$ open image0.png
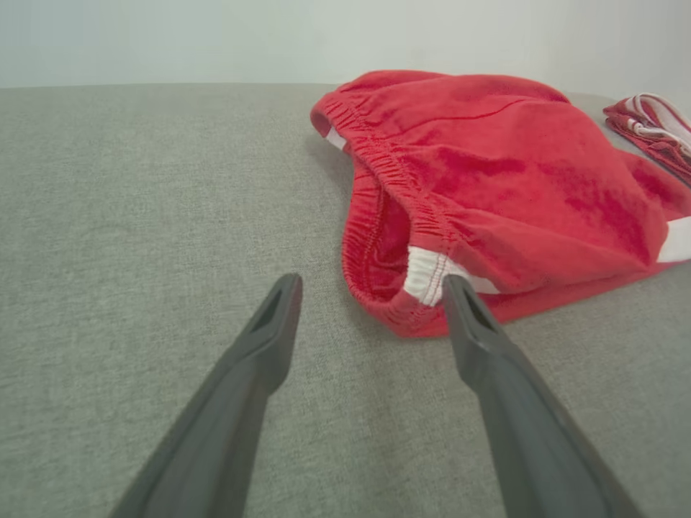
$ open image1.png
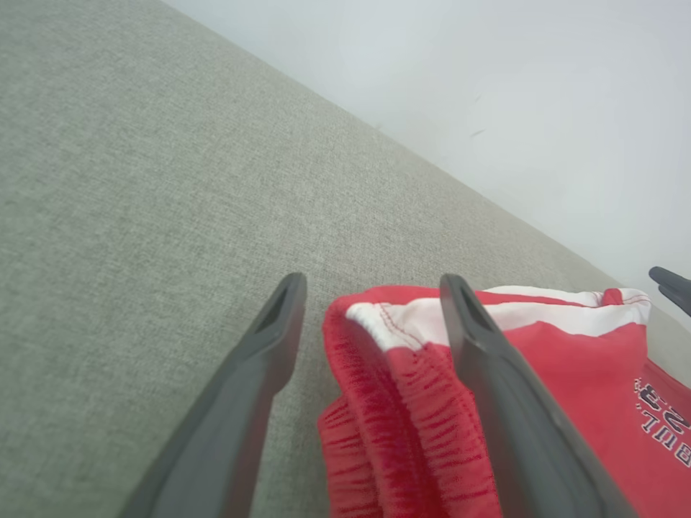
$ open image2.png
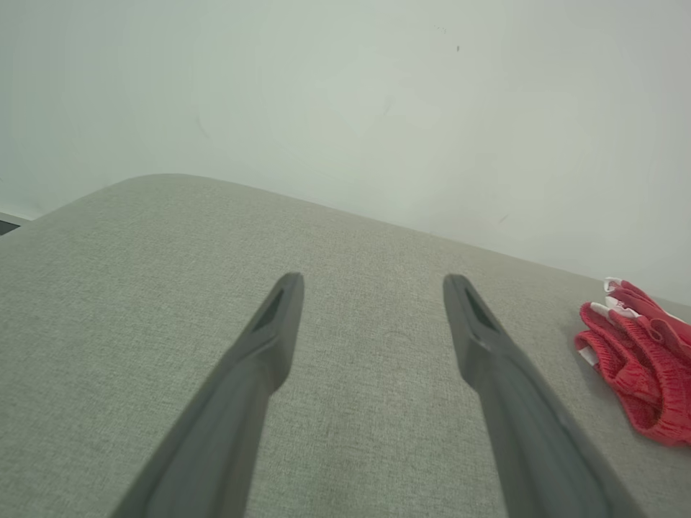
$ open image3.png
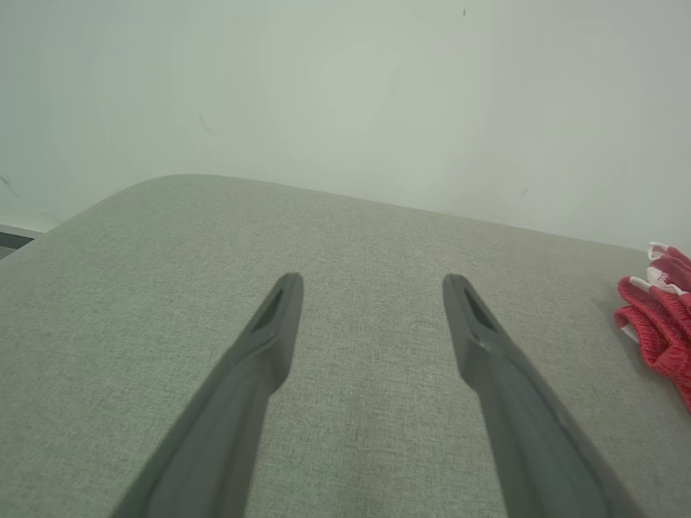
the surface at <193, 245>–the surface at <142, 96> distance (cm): 45.9
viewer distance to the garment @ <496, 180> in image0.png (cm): 19.2
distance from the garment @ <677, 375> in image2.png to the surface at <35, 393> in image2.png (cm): 42.4
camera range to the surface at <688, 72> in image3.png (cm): 49.6
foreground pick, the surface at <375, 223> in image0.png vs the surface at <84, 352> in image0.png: surface at <84, 352> in image0.png
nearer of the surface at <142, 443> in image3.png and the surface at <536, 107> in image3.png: surface at <142, 443> in image3.png
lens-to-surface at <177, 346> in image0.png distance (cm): 14.3
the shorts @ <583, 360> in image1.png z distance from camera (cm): 17.1
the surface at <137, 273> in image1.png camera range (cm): 12.0
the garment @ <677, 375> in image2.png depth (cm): 23.6
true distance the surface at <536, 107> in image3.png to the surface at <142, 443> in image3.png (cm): 65.5
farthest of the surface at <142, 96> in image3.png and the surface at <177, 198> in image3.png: surface at <142, 96> in image3.png
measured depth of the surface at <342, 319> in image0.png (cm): 16.1
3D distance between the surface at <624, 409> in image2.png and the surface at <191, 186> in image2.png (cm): 52.2
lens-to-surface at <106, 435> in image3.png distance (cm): 18.0
